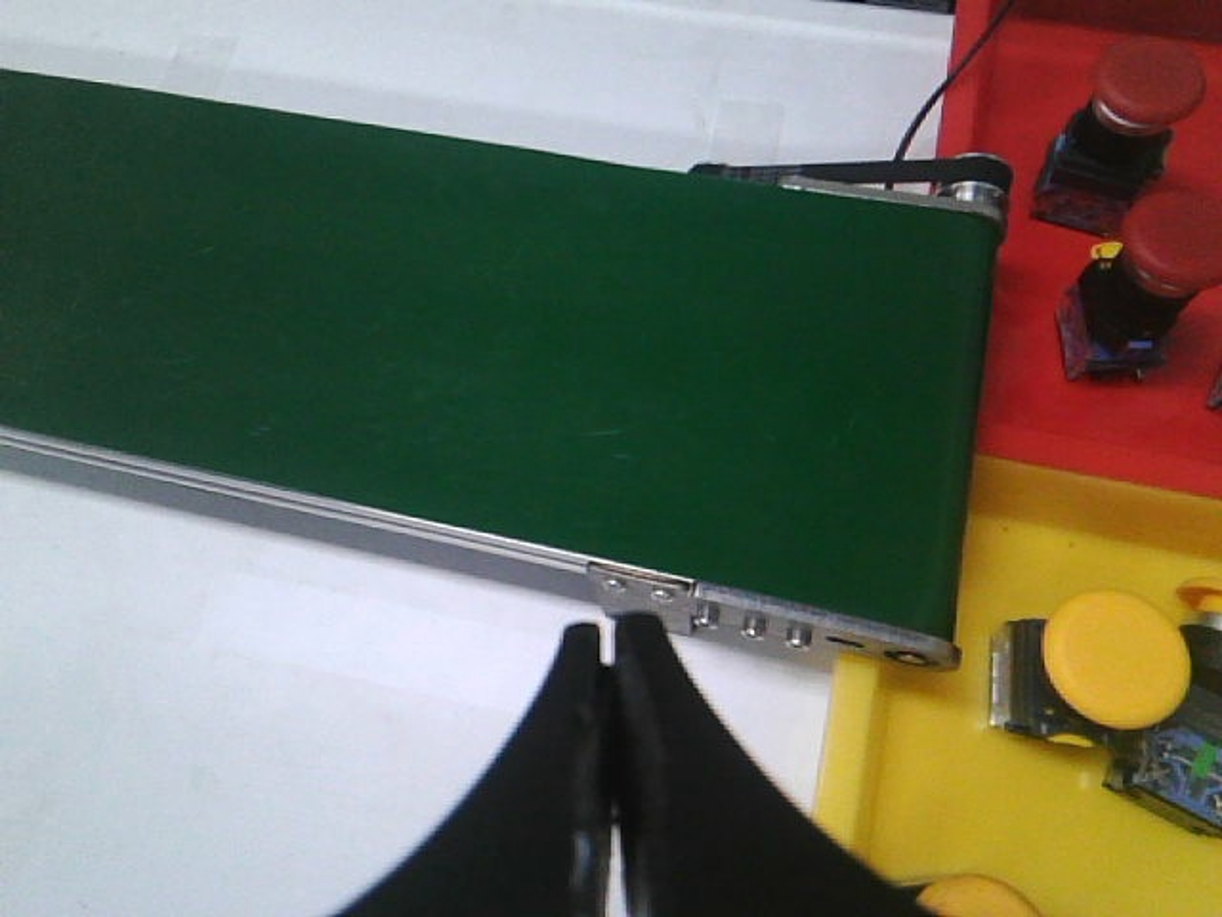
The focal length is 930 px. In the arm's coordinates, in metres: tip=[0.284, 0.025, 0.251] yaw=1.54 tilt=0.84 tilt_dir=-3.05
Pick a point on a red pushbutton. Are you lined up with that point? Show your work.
Red pushbutton: at (1173, 228)
Going straight down, the gripper lands at: (701, 815)
Error right in the image ≈ 0.164 m
Error up in the image ≈ 0.168 m
Image right, in the arm's axes = (cos(yaw), sin(yaw)) = (cos(1.54), sin(1.54)) = (0.031, 1.000)
Image up, in the arm's axes = (-sin(yaw), cos(yaw)) = (-1.000, 0.031)
Move = error right × image right + error up × image up = 0.164 × (0.031, 1.000) + 0.168 × (-1.000, 0.031) = (-0.163, 0.169) m
Goal = tip + move = (0.284, 0.025) + (-0.163, 0.169) = (0.121, 0.194) m
Distance to move = √((-0.163)² + 0.169²) = 0.235 m
Lined up (within 0.02 m)? 0.235 ≥ 0.02, so no
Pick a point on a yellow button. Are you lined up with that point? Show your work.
Yellow button: at (1117, 663)
Going straight down, the gripper lands at: (701, 815)
Error right in the image ≈ 0.116 m
Error up in the image ≈ 0.034 m
Image right, in the arm's axes = (cos(yaw), sin(yaw)) = (cos(1.54), sin(1.54)) = (0.031, 1.000)
Image up, in the arm's axes = (-sin(yaw), cos(yaw)) = (-1.000, 0.031)
Move = error right × image right + error up × image up = 0.116 × (0.031, 1.000) + 0.034 × (-1.000, 0.031) = (-0.030, 0.117) m
Goal = tip + move = (0.284, 0.025) + (-0.030, 0.117) = (0.254, 0.142) m
Distance to move = √((-0.030)² + 0.117²) = 0.121 m
Lined up (within 0.02 m)? 0.121 ≥ 0.02, so no
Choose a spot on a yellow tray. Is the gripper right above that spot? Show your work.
Yellow tray: at (930, 791)
Going straight down, the gripper lands at: (701, 815)
Error right in the image ≈ 0.075 m
Error up in the image ≈ 0.010 m
Image right, in the arm's axes = (cos(yaw), sin(yaw)) = (cos(1.54), sin(1.54)) = (0.031, 1.000)
Image up, in the arm's axes = (-sin(yaw), cos(yaw)) = (-1.000, 0.031)
Move = error right × image right + error up × image up = 0.075 × (0.031, 1.000) + 0.010 × (-1.000, 0.031) = (-0.008, 0.075) m
Goal = tip + move = (0.284, 0.025) + (-0.008, 0.075) = (0.276, 0.100) m
Distance to move = √((-0.008)² + 0.075²) = 0.075 m
Lined up (within 0.02 m)? 0.075 ≥ 0.02, so no
